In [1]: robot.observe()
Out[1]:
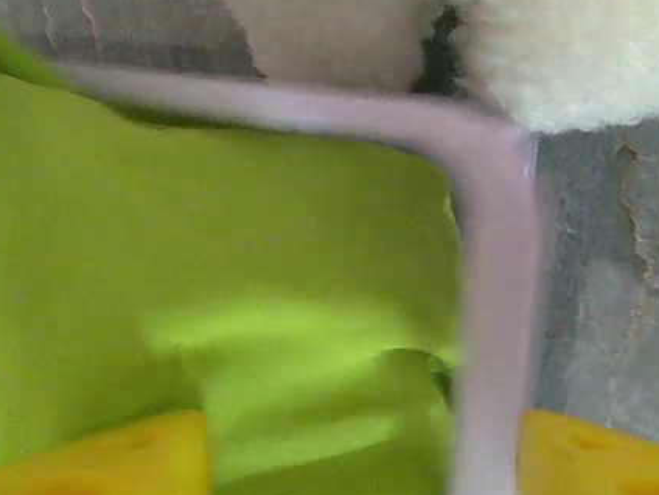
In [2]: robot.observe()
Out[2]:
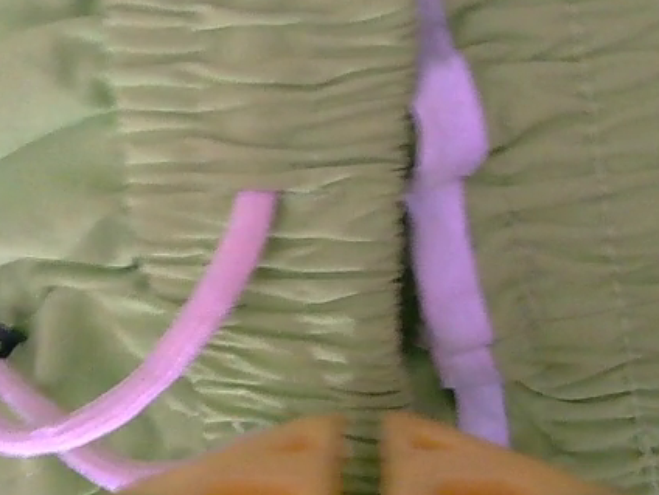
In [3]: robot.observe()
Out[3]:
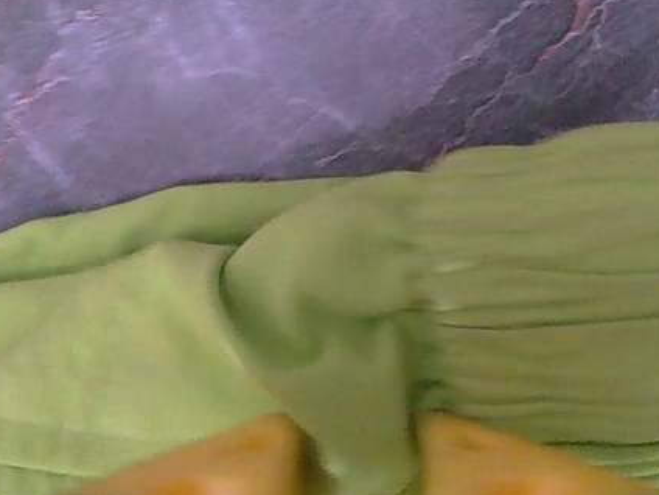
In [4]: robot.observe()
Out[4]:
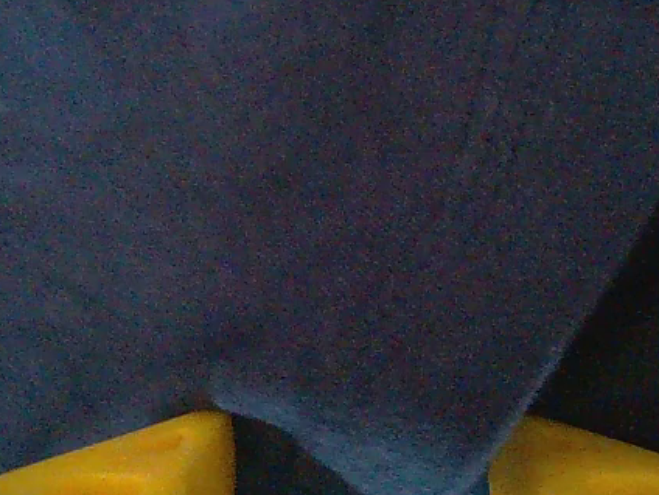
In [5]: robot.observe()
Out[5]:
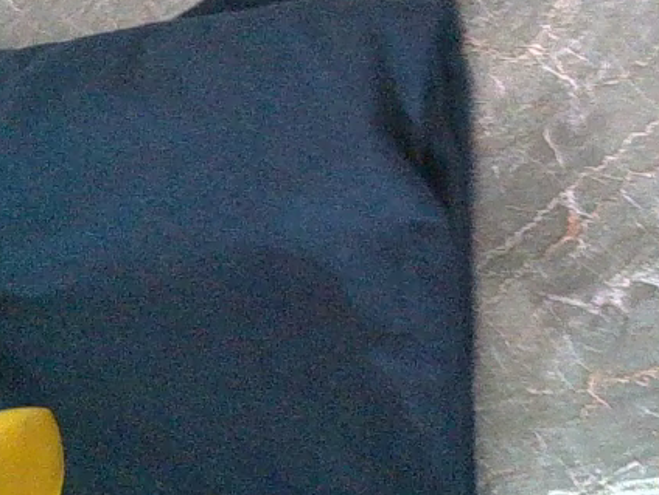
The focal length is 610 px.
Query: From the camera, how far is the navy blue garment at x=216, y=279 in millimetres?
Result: Around 209 millimeters.
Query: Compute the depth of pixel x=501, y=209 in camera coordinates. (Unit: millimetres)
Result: I'd estimate 182 millimeters.
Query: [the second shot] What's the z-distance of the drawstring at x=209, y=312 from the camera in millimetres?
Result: Approximately 91 millimeters.
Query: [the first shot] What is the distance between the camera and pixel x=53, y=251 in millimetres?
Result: 96 millimeters, roughly.
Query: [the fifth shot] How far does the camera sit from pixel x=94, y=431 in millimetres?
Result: About 236 millimeters.
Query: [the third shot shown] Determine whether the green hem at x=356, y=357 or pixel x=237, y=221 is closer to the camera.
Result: Going with the green hem at x=356, y=357.
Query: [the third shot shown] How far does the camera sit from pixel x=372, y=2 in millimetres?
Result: Roughly 115 millimeters from the viewpoint.
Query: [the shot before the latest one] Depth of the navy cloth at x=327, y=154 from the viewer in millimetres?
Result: About 79 millimeters.
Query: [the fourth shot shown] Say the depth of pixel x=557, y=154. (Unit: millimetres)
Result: 72 millimeters.
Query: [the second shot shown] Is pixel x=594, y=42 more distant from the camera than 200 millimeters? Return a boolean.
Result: false
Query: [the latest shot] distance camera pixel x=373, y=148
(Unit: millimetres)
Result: Looks like 184 millimeters.
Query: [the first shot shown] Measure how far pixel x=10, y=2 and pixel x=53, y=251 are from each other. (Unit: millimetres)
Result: ~195 millimeters
